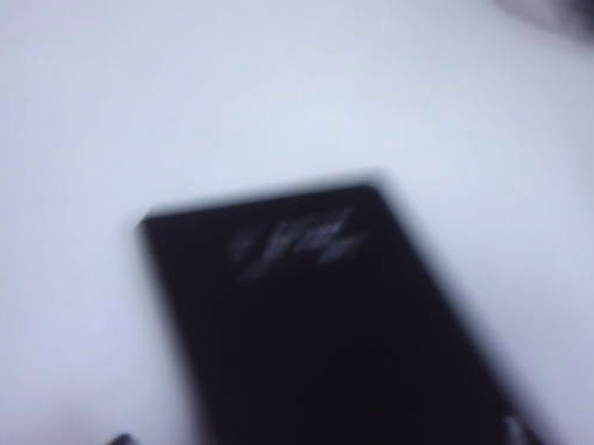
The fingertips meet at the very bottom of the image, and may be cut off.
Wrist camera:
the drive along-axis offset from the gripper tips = 5 cm
